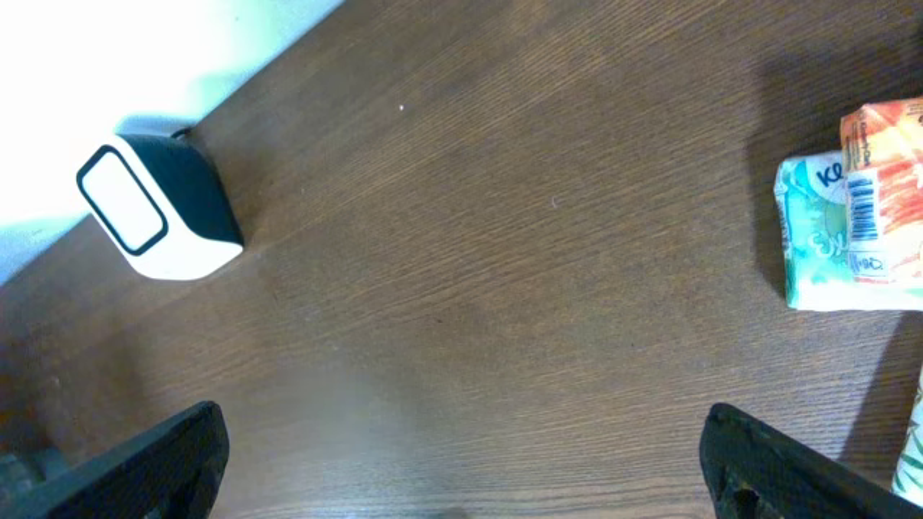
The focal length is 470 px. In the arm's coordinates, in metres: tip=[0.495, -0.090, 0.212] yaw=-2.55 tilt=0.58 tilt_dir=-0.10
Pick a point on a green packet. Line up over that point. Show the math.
Green packet: pixel (822, 289)
Going straight down, the gripper lands at: (619, 293)
Gap right in the image: about 0.095 m
Gap up in the image: about 0.013 m
Image right, in the arm's axes = (cos(yaw), sin(yaw)) = (cos(-2.55), sin(-2.55)) = (-0.830, -0.558)
Image up, in the arm's axes = (-sin(yaw), cos(yaw)) = (0.558, -0.830)
Move = gap right * image right + gap up * image up = 0.095 * (-0.830, -0.558) + 0.013 * (0.558, -0.830) = (-0.072, -0.064) m
Goal = tip + move = (0.495, -0.090) + (-0.072, -0.064) = (0.423, -0.154) m
Distance to move = sqrt((-0.072)^2 + (-0.064)^2) = 0.096 m
Lined up before moving (within 0.02 m)? 0.096 >= 0.02, so no
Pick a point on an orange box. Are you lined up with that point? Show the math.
Orange box: pixel (883, 129)
Going straight down, the gripper lands at: (619, 293)
Gap right in the image: about 0.106 m
Gap up in the image: about 0.081 m
Image right, in the arm's axes = (cos(yaw), sin(yaw)) = (cos(-2.55), sin(-2.55)) = (-0.830, -0.558)
Image up, in the arm's axes = (-sin(yaw), cos(yaw)) = (0.558, -0.830)
Move = gap right * image right + gap up * image up = 0.106 * (-0.830, -0.558) + 0.081 * (0.558, -0.830) = (-0.043, -0.126) m
Goal = tip + move = (0.495, -0.090) + (-0.043, -0.126) = (0.452, -0.216) m
Distance to move = sqrt((-0.043)^2 + (-0.126)^2) = 0.133 m
Lined up (within 0.02 m)? 0.133 >= 0.02, so no
